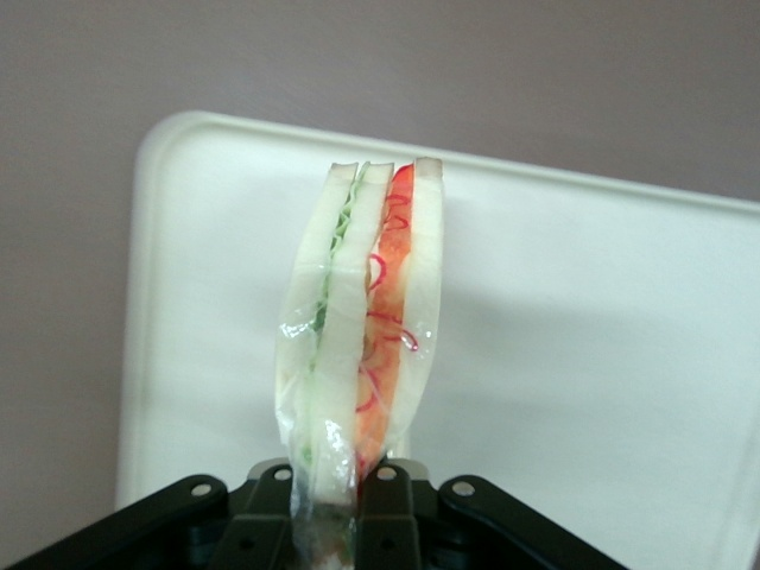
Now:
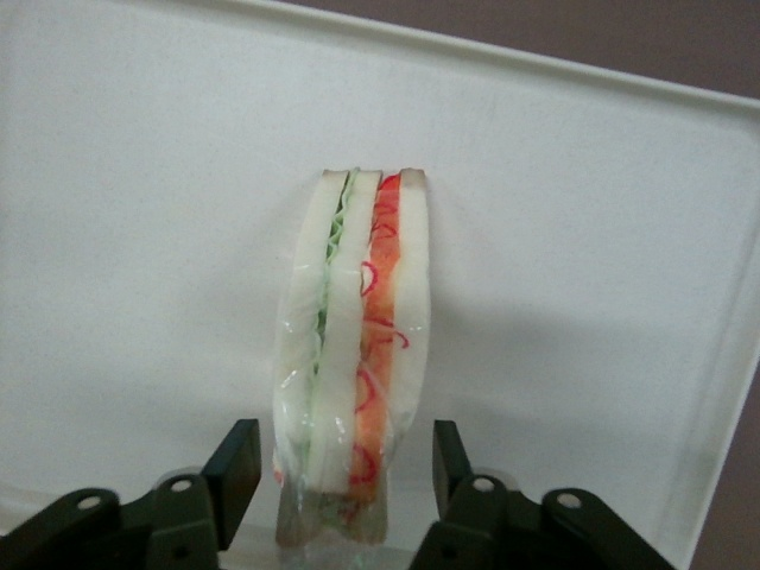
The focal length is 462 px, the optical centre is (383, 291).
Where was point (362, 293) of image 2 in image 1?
moved
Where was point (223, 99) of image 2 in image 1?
hidden
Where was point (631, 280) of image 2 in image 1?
[682, 354]
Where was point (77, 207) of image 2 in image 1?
[231, 307]
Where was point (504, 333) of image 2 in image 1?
[578, 398]
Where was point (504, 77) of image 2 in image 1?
[578, 197]
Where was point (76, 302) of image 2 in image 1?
[228, 382]
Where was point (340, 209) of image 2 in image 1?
moved
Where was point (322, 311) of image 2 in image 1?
moved
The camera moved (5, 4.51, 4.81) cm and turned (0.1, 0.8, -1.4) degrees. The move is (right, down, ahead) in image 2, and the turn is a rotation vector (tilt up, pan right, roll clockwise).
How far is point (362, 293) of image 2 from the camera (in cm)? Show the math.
In image 1: it moved, so can't triangulate
Depth ≈ 14.9 cm
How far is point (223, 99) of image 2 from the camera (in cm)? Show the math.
In image 1: hidden, so can't triangulate
Depth ≈ 20.0 cm
